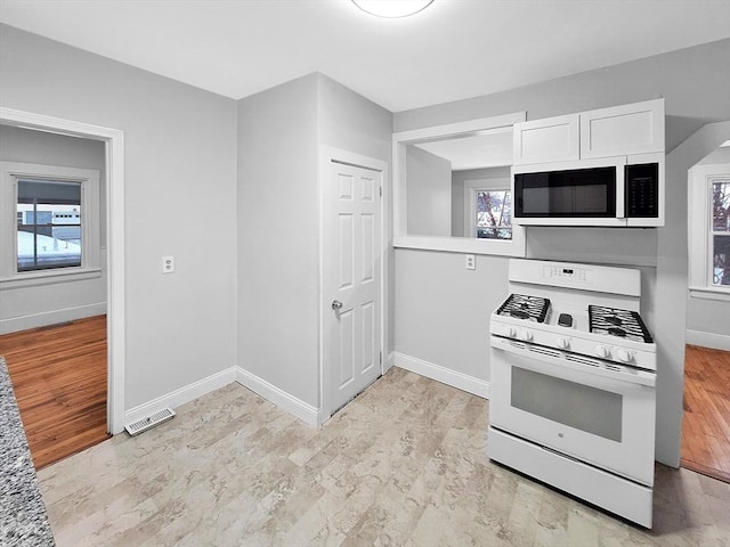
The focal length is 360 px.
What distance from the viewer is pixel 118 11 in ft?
5.83

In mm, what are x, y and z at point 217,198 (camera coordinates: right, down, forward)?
(-1211, -612, 2963)

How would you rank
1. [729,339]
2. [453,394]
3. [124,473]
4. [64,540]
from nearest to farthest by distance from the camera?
[64,540] < [124,473] < [453,394] < [729,339]

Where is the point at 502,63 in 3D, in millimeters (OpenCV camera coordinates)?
(861, -1318, 2264)

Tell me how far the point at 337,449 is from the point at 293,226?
1556mm

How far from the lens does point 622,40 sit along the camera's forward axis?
6.48 feet

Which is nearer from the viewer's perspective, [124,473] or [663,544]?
[663,544]

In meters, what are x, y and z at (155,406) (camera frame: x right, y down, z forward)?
(-1.53, 0.97, 2.65)

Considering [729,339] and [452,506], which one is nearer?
[452,506]

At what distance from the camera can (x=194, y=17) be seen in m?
1.81

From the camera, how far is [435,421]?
104 inches

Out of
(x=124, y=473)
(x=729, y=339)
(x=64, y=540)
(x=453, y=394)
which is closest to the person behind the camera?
(x=64, y=540)

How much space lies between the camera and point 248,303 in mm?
3088

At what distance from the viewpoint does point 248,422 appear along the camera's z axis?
2.62 m

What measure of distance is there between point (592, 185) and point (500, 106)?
103 cm

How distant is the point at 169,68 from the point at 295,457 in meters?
2.67

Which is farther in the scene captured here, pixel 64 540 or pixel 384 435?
pixel 384 435

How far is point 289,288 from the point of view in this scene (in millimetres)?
2736

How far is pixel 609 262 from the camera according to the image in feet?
7.59

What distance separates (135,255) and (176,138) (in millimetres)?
907

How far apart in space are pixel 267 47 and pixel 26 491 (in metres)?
2.23

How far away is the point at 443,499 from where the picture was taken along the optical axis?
6.29 feet

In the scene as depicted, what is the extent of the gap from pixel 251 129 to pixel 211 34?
962 mm
